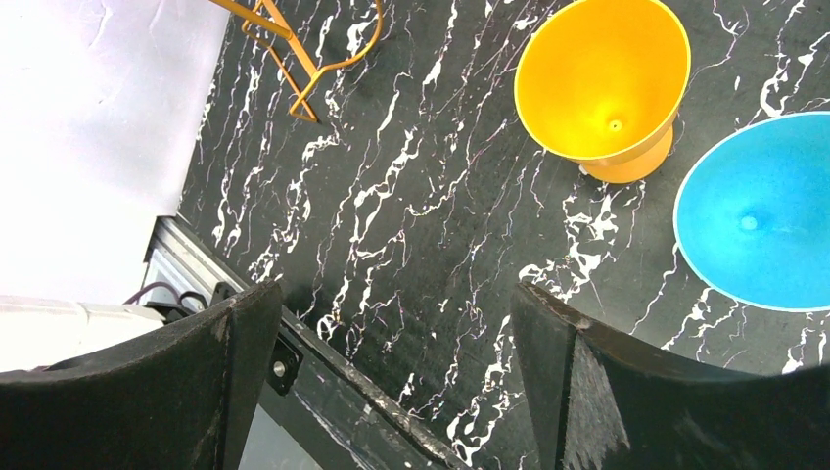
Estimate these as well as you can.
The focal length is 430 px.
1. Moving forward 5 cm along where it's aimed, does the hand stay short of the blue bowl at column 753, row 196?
yes
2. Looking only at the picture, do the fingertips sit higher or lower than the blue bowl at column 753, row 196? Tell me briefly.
The fingertips are lower in the picture.
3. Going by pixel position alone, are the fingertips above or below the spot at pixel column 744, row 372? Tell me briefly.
In the camera image, the fingertips are above the spot at pixel column 744, row 372.
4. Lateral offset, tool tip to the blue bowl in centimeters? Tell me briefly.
21.4 cm right to line up with the blue bowl.
